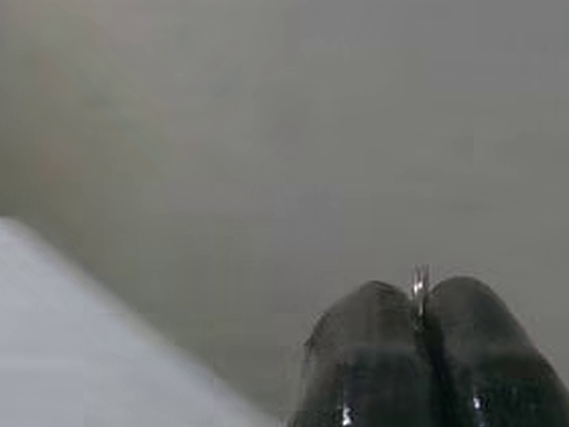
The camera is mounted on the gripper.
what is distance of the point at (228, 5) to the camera Depth: 804 mm.
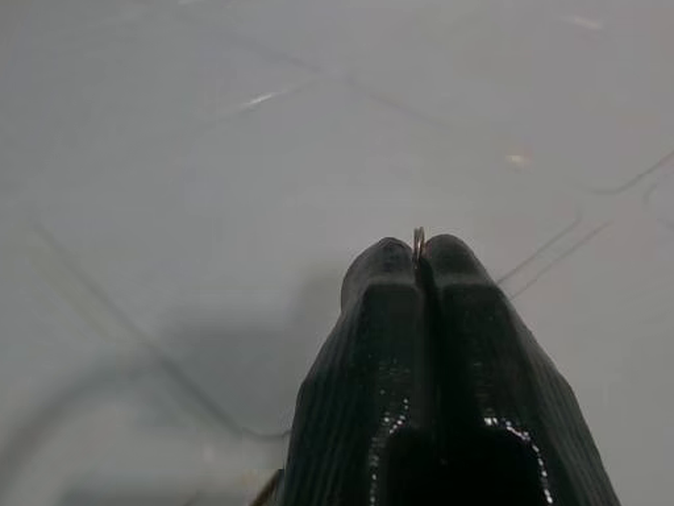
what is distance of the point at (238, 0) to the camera Depth: 258 mm.
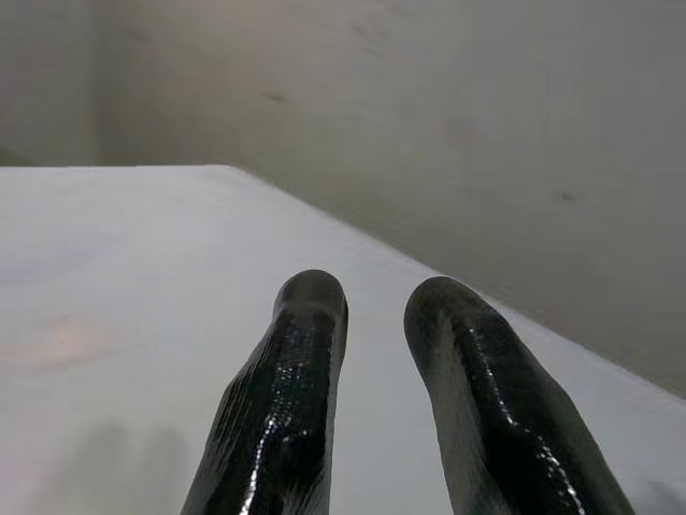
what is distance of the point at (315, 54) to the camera Depth: 779 mm.
